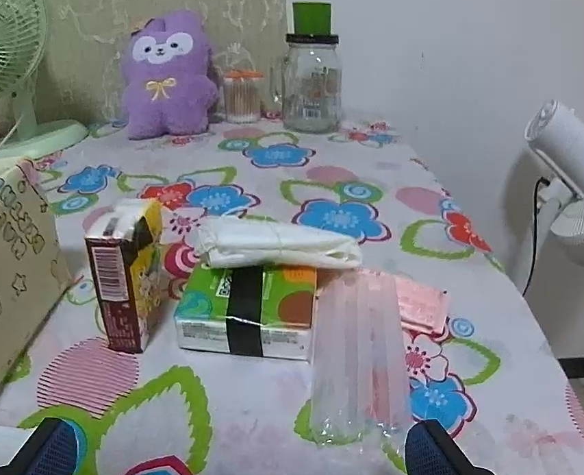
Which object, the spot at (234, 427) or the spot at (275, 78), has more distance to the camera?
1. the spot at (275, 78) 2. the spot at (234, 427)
1
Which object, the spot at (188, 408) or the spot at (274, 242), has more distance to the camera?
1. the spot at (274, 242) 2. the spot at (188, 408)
1
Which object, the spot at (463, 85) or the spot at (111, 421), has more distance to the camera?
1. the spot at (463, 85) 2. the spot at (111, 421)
1
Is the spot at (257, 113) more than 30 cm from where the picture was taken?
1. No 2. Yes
2
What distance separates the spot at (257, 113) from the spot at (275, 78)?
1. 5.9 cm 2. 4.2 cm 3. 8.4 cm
3
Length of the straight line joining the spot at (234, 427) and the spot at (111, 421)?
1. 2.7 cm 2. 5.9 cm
2
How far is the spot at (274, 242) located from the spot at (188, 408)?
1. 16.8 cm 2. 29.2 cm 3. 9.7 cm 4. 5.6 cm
3
